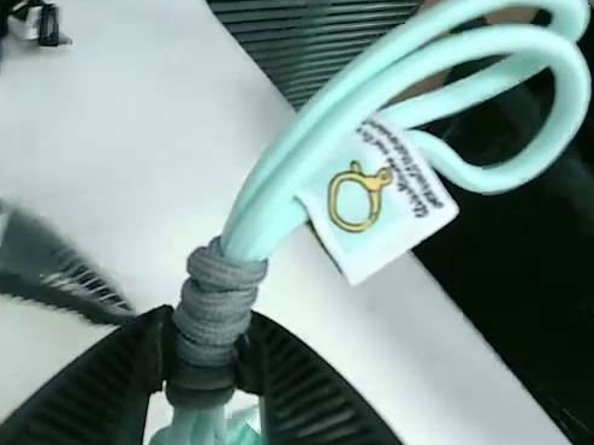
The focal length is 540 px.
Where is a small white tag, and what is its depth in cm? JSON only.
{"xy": [376, 200], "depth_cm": 12.2}
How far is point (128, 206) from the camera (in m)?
0.502
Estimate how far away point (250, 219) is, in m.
0.122
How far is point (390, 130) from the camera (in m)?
0.123
